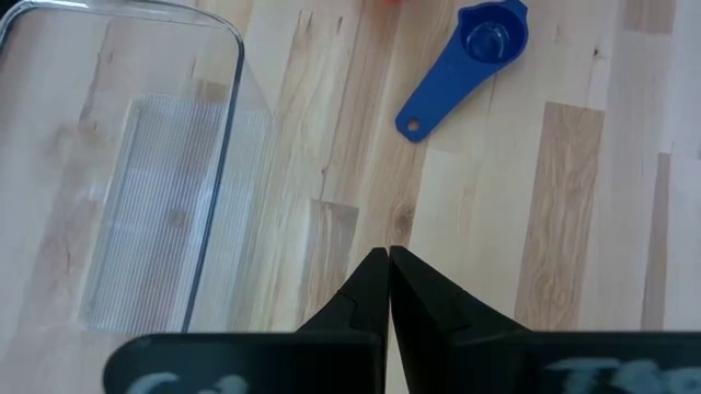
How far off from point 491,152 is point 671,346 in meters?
0.265

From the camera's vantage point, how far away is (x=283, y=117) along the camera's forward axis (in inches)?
11.79

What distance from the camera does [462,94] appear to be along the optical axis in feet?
0.892

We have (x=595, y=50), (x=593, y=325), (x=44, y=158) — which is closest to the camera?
(x=593, y=325)

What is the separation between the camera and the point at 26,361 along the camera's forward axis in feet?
0.942

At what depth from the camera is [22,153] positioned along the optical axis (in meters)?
0.312

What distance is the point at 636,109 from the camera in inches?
10.97

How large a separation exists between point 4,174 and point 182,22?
20.7 centimetres

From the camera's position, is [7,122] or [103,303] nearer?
[103,303]

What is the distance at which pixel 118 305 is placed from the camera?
28.8 centimetres

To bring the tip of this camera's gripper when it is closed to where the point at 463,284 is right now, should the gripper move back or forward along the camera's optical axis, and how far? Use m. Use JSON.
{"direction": "forward", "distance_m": 0.161}

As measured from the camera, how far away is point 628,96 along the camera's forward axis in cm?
28.1

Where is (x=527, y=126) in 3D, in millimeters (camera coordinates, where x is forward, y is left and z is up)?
(283, -139, 60)

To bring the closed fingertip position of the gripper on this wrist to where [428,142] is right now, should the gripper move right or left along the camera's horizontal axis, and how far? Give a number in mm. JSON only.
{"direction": "right", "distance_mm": 51}

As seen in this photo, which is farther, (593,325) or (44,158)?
(44,158)

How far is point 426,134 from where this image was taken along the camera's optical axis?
282mm

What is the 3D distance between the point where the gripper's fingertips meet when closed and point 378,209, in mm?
174

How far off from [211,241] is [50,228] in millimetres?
145

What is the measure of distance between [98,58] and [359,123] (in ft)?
0.815

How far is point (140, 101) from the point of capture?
1.019 ft

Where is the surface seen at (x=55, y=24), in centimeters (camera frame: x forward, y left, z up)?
(32.8, 27.8, 16.4)

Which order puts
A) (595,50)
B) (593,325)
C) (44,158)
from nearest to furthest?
(593,325)
(595,50)
(44,158)

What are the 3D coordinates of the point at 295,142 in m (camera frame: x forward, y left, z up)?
(0.296, 0.049, 0.048)

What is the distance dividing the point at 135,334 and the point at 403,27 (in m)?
0.338

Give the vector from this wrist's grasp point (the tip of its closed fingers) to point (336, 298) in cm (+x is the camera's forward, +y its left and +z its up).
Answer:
(-3.8, 1.4, -0.1)

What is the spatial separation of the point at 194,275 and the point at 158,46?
0.208m

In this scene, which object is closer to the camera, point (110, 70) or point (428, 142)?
point (428, 142)
